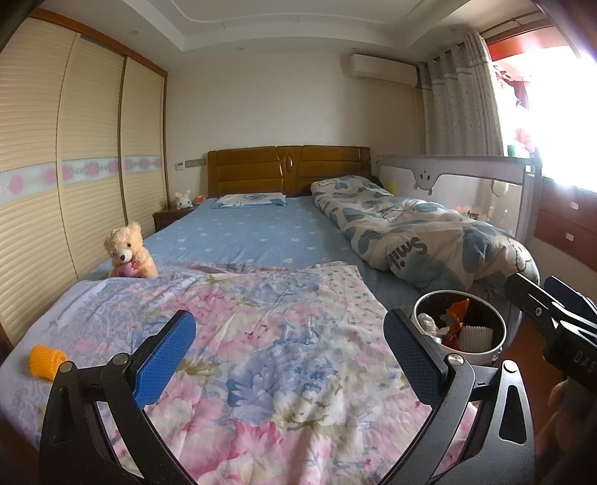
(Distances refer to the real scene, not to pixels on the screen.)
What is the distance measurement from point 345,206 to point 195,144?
1921 millimetres

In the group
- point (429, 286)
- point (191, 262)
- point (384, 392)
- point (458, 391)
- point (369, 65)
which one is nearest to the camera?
point (458, 391)

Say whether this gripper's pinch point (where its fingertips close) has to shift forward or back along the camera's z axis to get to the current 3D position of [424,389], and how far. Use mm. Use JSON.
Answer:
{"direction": "back", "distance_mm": 68}

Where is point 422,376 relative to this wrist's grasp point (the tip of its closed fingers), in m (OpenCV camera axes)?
(0.051, 0.015, -0.065)

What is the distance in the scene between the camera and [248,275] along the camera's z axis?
0.572 meters

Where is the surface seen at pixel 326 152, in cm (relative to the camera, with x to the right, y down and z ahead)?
(41.5, -98.0, 229.4)

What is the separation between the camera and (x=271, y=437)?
0.602ft

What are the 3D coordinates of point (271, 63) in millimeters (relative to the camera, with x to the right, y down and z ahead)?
(-185, -2064, 2031)

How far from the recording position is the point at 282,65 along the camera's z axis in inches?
80.15

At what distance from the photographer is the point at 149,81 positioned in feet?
5.619

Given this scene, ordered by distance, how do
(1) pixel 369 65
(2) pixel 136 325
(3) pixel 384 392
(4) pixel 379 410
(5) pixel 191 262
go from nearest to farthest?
(4) pixel 379 410
(3) pixel 384 392
(2) pixel 136 325
(5) pixel 191 262
(1) pixel 369 65

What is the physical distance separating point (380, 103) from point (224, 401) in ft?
9.402

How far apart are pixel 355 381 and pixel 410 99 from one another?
118.03 inches

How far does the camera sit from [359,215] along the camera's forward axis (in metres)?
1.112

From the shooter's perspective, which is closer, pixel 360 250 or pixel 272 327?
pixel 272 327

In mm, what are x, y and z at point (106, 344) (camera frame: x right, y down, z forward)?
(-332, 184, 295)

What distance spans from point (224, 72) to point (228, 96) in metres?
0.360

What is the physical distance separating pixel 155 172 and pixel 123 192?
0.621 m

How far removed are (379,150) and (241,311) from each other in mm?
2491

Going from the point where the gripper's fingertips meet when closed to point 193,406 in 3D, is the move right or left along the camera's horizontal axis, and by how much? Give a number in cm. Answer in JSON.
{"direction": "left", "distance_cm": 11.7}

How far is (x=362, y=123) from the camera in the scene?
2.223 m

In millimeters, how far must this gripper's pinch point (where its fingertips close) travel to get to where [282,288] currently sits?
383

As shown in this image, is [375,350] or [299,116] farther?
[299,116]

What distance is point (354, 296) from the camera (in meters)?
0.463

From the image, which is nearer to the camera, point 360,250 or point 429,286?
point 429,286

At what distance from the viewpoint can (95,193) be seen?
1.310 metres

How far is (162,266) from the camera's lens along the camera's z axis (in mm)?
758
